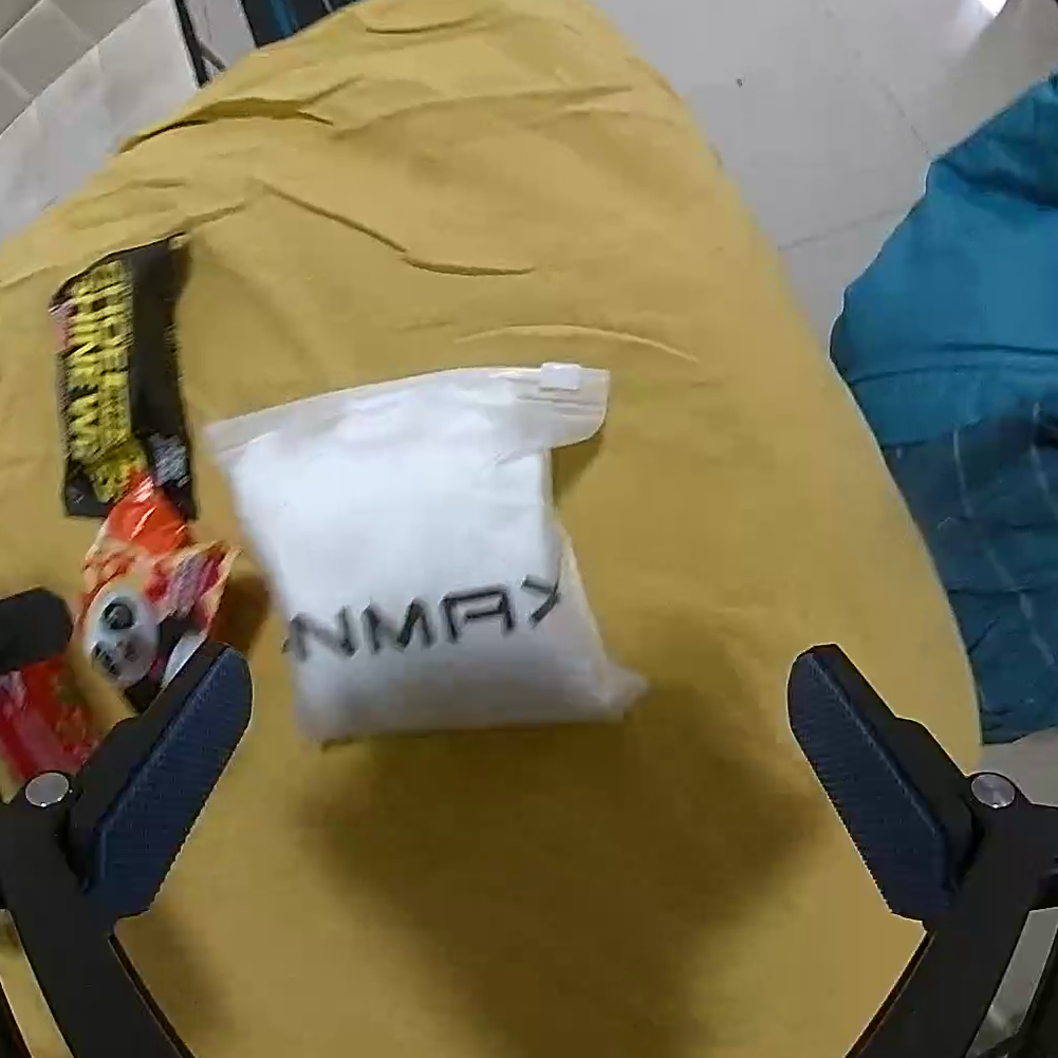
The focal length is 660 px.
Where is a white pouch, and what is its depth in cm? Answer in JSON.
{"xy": [438, 559], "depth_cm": 16.9}
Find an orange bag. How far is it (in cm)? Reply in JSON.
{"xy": [152, 580], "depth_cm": 19.4}
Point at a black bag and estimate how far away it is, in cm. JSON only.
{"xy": [121, 379], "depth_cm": 22.5}
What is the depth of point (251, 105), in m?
0.245
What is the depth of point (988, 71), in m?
0.898
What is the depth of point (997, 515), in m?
0.407
